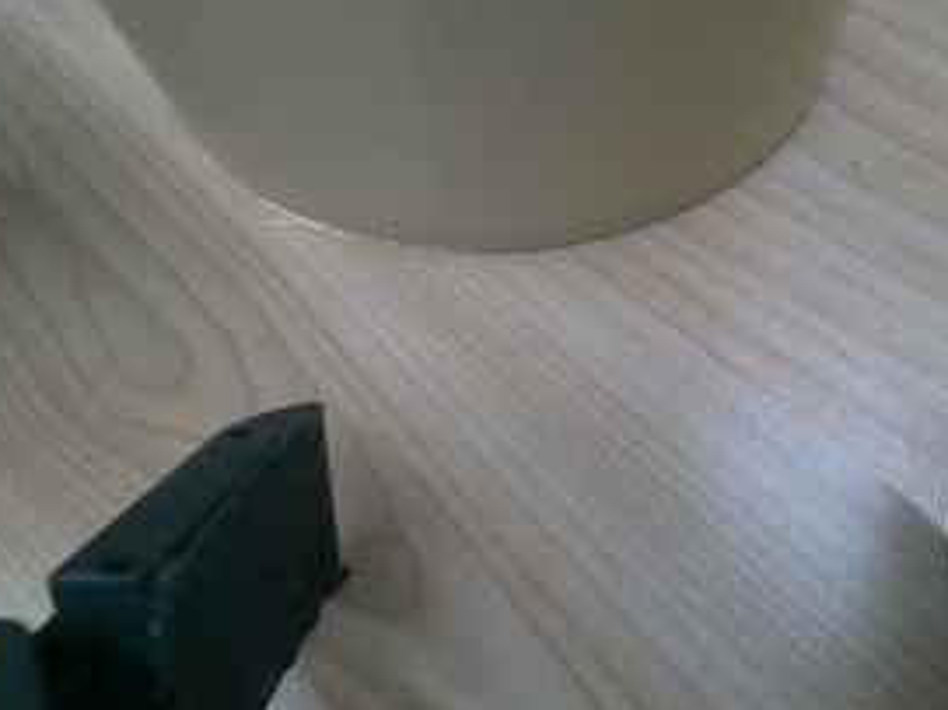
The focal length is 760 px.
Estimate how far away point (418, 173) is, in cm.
10.9
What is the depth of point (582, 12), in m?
0.088
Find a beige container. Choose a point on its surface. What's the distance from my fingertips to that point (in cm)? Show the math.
Where the fingertips would meet: at (639, 428), depth ≈ 11.2 cm
Beige container: at (487, 85), depth ≈ 9.5 cm
Forward = object depth - fingertip depth = 9.5 - 11.2 = -1.7 cm
Right of the fingertips ≈ -2.0 cm
Down from the fingertips ≈ -4.4 cm
Distance = √(forward² + right² + down²) = √((-1.7)² + (-2.0)² + (-4.4)²) = 5.1 cm
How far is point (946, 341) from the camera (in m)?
0.117
